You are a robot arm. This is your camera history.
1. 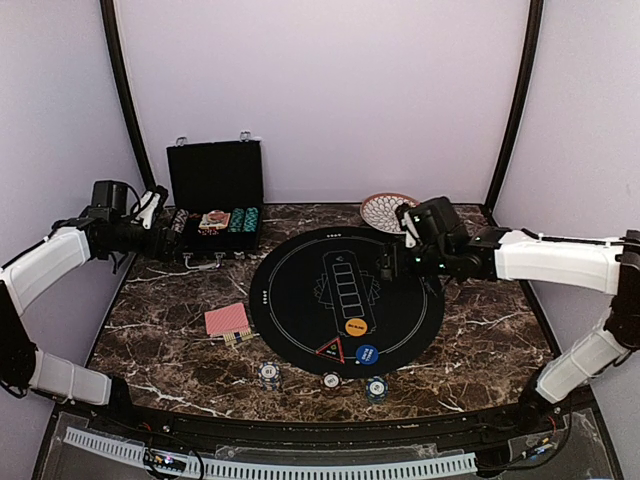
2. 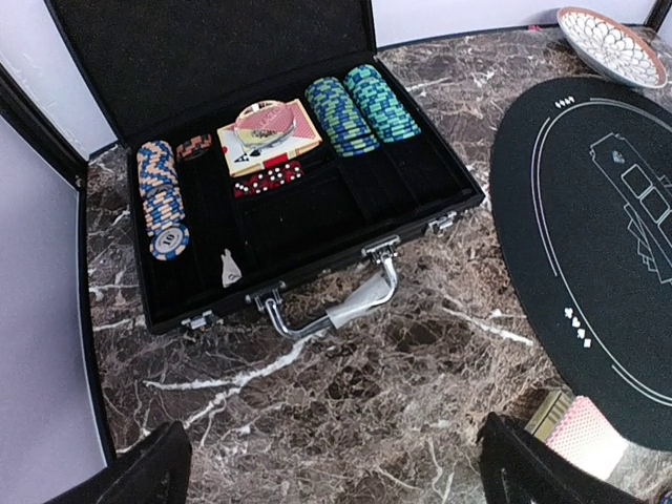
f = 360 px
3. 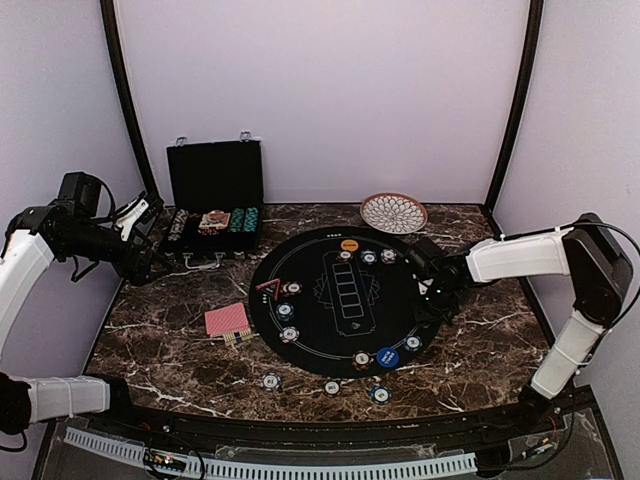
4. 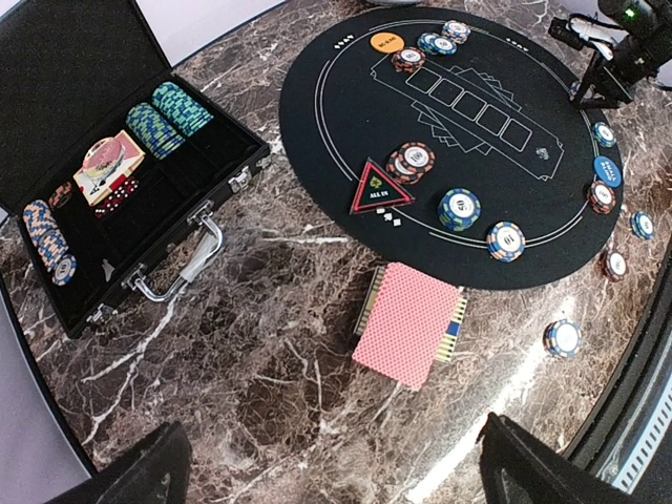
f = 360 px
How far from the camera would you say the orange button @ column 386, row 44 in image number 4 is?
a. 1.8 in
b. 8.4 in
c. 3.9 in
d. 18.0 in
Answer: d
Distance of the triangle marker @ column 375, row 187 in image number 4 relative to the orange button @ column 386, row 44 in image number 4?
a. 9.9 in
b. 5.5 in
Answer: a
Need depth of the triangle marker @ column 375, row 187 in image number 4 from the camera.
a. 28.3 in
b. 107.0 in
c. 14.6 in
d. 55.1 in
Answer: c
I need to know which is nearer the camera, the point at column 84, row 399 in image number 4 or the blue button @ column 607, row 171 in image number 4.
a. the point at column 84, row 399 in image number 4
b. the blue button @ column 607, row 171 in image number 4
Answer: a
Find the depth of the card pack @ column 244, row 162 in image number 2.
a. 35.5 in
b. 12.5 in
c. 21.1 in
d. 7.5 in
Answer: b
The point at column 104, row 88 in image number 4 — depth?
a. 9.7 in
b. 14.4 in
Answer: b
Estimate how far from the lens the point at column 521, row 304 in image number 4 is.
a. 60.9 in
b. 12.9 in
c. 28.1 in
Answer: b
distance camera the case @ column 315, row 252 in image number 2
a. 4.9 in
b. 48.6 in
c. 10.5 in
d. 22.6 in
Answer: c
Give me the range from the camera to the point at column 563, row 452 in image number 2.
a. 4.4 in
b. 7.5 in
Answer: b
